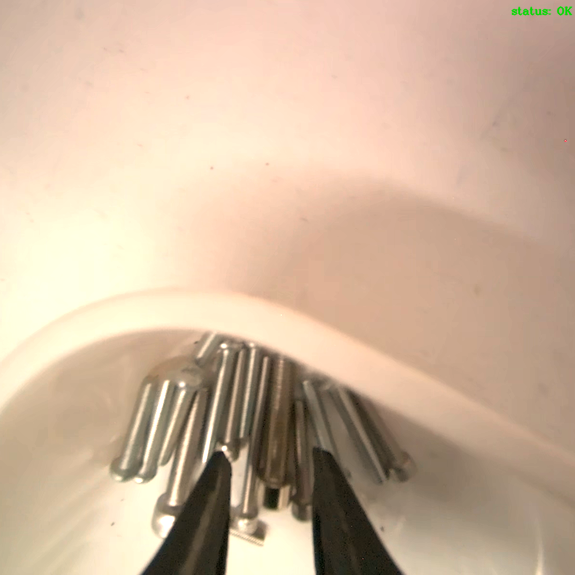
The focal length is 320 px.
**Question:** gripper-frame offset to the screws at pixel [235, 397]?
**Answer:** 0.009 m left, 0.011 m up, 0.016 m forward

